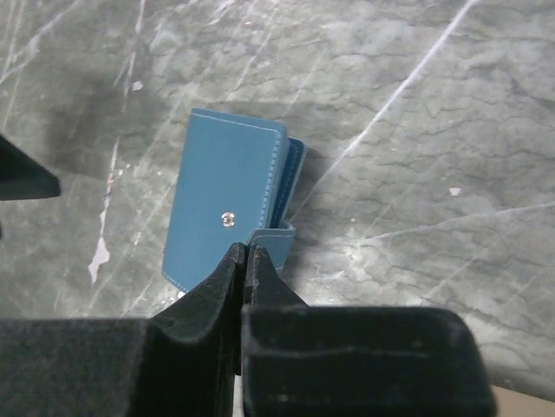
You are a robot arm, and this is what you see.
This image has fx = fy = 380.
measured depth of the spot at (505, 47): 156 millimetres.
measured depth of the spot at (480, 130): 163 millimetres.
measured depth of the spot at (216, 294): 91 millimetres.
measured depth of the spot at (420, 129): 173 millimetres.
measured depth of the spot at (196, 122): 194 millimetres.
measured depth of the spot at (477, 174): 165 millimetres.
